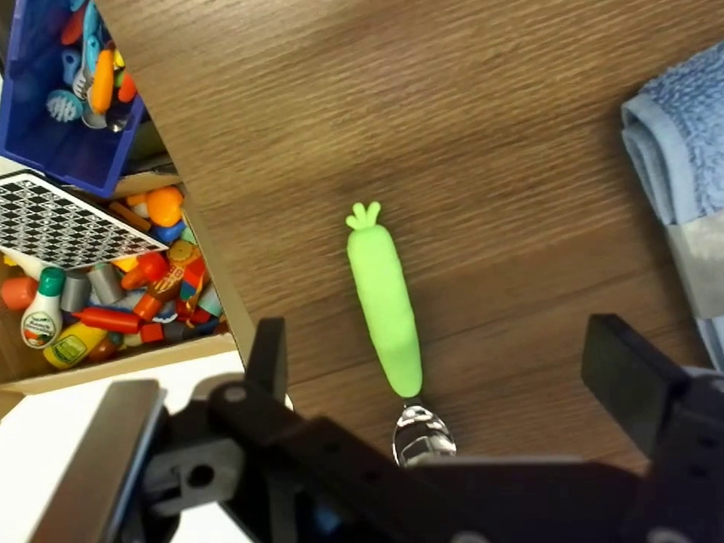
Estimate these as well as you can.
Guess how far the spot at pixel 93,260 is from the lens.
798 millimetres
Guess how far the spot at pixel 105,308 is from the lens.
849 millimetres
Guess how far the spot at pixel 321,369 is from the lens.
267 millimetres
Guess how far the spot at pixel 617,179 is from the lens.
229 millimetres
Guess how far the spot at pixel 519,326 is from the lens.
255 millimetres
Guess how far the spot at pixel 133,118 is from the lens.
569 millimetres
